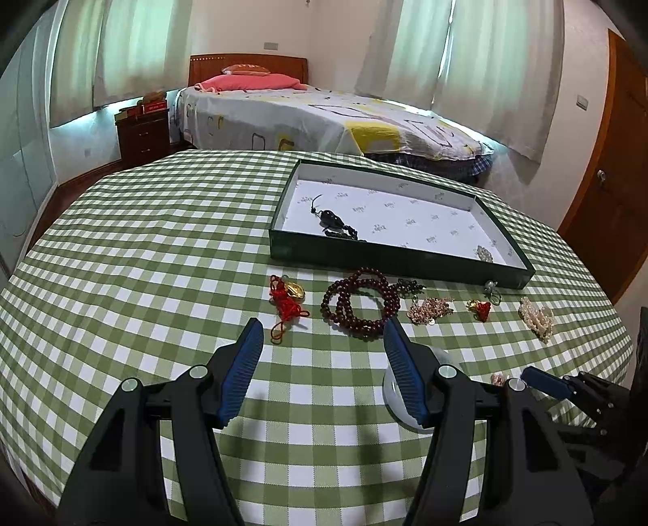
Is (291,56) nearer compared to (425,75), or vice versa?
(425,75)

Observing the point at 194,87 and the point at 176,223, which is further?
the point at 194,87

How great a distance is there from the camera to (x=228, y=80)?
4.998 feet

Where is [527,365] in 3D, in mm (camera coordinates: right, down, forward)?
(205, 105, 173)

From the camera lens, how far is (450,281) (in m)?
0.254

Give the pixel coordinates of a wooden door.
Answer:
(610,195)

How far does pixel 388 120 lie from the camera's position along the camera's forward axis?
0.792 metres

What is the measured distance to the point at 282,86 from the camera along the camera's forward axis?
175.9 cm

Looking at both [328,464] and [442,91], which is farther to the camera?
[442,91]

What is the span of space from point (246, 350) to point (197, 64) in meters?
2.566

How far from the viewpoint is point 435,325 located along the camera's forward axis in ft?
0.677

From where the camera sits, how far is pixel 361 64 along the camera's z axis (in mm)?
1814

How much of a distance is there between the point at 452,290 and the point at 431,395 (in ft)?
0.676

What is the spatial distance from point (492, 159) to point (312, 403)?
1.908 metres

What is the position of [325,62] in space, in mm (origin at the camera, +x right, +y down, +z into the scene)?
(7, -2174, 2089)

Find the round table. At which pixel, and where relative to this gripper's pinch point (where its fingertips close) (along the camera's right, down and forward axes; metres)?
[120,251], offset (-0.234, -0.046, 0.087)

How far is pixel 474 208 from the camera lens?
395mm

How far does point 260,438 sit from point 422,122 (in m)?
1.424

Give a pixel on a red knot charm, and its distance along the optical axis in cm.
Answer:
(285,299), 19.5 cm

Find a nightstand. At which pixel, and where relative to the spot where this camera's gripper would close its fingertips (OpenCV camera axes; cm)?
(143, 132), offset (-141.2, -104.3, 123.4)

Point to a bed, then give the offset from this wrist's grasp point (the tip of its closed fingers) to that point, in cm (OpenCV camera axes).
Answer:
(325,118), offset (0.2, -41.1, 45.1)

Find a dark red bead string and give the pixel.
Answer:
(359,302)

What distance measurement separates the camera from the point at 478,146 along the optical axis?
122.9cm
